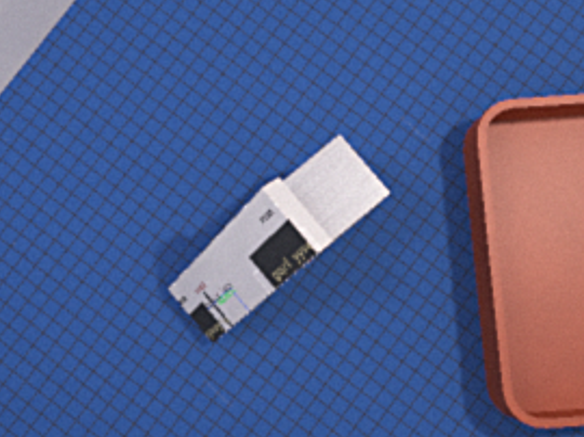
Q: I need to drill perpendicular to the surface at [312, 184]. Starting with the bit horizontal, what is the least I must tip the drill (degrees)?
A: 90
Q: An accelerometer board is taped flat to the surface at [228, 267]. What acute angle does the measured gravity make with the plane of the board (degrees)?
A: 42
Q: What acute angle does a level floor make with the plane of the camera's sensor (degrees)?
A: 8
